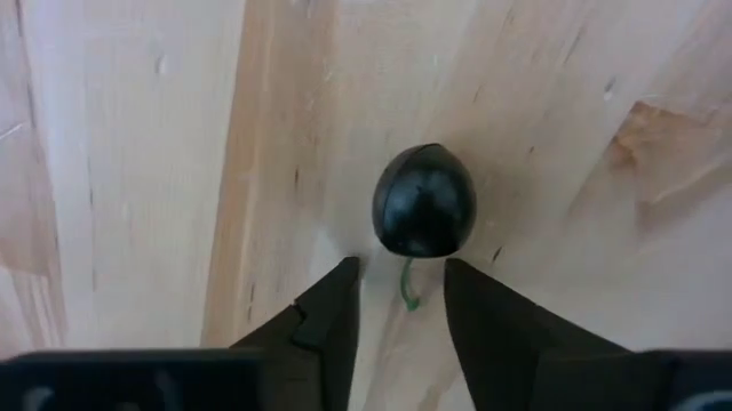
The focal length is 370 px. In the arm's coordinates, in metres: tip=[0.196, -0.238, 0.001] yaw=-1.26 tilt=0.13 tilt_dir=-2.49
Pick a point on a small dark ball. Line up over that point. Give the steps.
Small dark ball: pixel (423, 210)
Where the gripper would land: (399, 252)
Offset right in the image ≈ 0.002 m
Offset up in the image ≈ 0.027 m
Image right, in the arm's axes = (cos(yaw), sin(yaw)) = (cos(-1.26), sin(-1.26)) = (0.306, -0.952)
Image up, in the arm's axes = (-sin(yaw), cos(yaw)) = (0.952, 0.306)
Move = offset right × image right + offset up × image up = 0.002 × (0.306, -0.952) + 0.027 × (0.952, 0.306) = (0.026, 0.006) m
Goal = tip + move = (0.196, -0.238) + (0.026, 0.006) = (0.222, -0.232) m
Length of the move = √(0.026² + 0.006²) = 0.027 m
Lined up before moving (within 0.02 m)? 0.027 ≥ 0.02, so no
